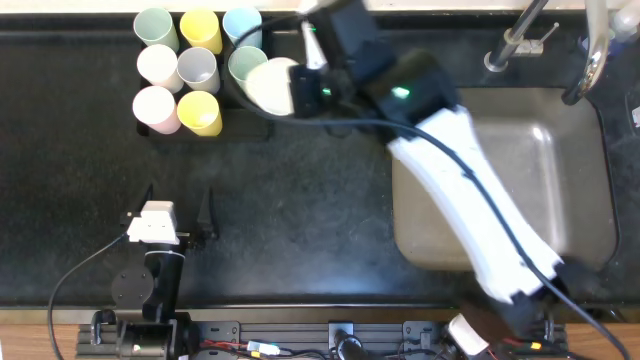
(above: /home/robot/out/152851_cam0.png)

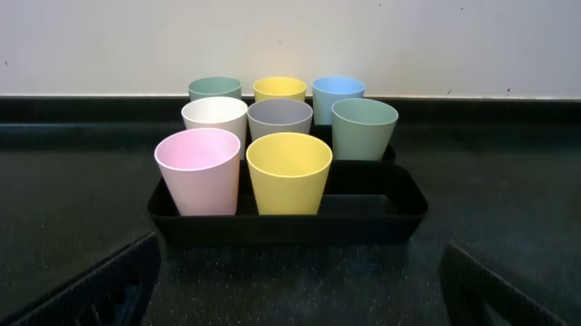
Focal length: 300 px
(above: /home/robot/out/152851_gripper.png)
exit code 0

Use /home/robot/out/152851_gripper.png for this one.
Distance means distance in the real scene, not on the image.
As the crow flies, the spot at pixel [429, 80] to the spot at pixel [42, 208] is 55.4 cm.
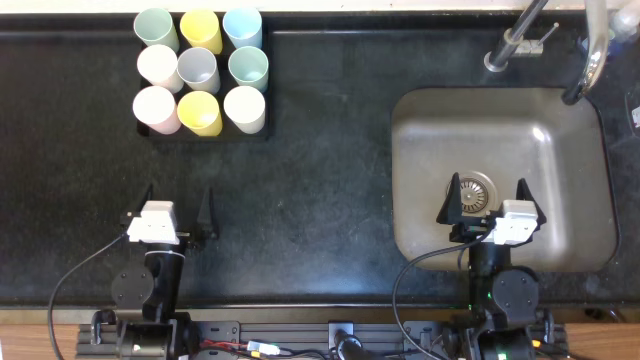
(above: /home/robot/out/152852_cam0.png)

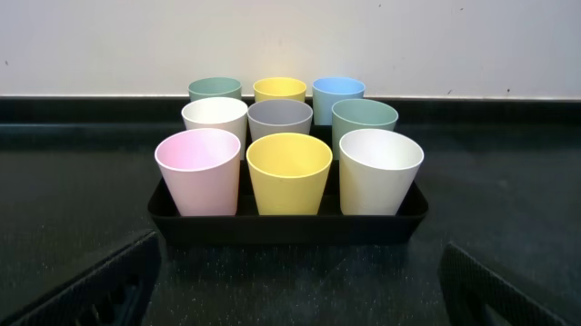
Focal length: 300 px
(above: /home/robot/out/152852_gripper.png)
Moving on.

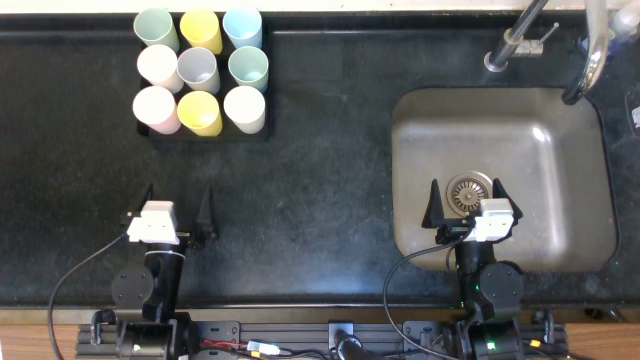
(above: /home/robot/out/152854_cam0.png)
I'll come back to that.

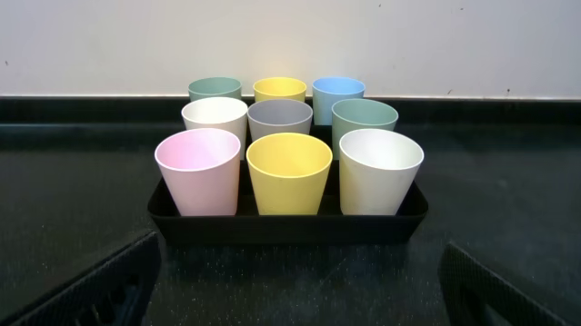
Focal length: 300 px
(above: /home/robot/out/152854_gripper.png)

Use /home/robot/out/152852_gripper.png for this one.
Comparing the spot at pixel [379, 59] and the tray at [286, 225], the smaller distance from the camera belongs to the tray at [286, 225].
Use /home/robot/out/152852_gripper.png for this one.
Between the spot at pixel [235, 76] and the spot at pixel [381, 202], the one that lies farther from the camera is the spot at pixel [235, 76].
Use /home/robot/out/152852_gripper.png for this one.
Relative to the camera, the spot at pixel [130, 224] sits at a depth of 30.7 cm.
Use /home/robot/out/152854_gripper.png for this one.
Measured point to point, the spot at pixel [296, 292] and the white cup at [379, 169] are 12.4 cm apart.
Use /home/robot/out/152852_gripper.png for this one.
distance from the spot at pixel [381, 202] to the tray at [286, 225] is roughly 8.8 cm
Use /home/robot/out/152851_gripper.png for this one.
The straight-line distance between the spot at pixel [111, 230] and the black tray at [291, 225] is 18.8 cm.
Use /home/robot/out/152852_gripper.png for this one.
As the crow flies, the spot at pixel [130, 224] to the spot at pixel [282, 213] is 16.8 cm.
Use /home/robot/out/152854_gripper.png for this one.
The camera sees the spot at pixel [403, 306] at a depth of 23.8 cm.
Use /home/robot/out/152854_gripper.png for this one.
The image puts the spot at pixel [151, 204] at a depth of 27.0 cm.
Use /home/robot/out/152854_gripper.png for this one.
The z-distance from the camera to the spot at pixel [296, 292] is 24.7 cm.
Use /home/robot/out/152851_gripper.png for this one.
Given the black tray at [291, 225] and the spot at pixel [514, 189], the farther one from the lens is the spot at pixel [514, 189].
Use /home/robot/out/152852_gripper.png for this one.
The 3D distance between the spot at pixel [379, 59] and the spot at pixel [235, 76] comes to 22.4 cm.
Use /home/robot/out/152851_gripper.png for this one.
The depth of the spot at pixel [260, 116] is 36.3 cm.
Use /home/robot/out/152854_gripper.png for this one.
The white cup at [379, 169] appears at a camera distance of 24.4 cm.
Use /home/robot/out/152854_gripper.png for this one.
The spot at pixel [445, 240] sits 29.8 cm from the camera.
